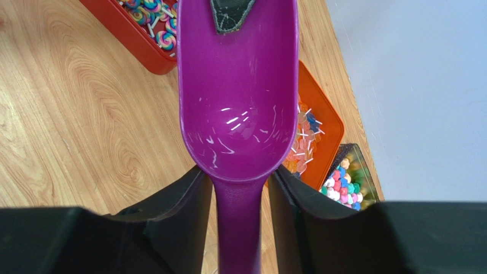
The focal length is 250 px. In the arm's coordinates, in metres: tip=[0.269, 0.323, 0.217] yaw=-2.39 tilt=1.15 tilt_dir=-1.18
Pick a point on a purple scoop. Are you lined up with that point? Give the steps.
Purple scoop: at (237, 114)
Going straight down, the gripper lands at: (145, 168)
Offset right in the image ≈ -0.015 m, after correcting for the viewing angle (in raw pixels, the point is right of the landing spot)
Offset up in the image ≈ 0.025 m
Image right, in the arm's axes = (cos(yaw), sin(yaw)) = (cos(-2.39), sin(-2.39)) = (-0.731, -0.683)
Image up, in the arm's axes = (-sin(yaw), cos(yaw)) = (0.683, -0.731)
Move = offset right × image right + offset up × image up = -0.015 × (-0.731, -0.683) + 0.025 × (0.683, -0.731) = (0.028, -0.008) m
New position = tip + move = (0.269, 0.323) + (0.028, -0.008) = (0.297, 0.315) m
Distance to move = √(0.028² + (-0.008)²) = 0.029 m
Lined up (within 0.02 m)? 0.029 ≥ 0.02, so no
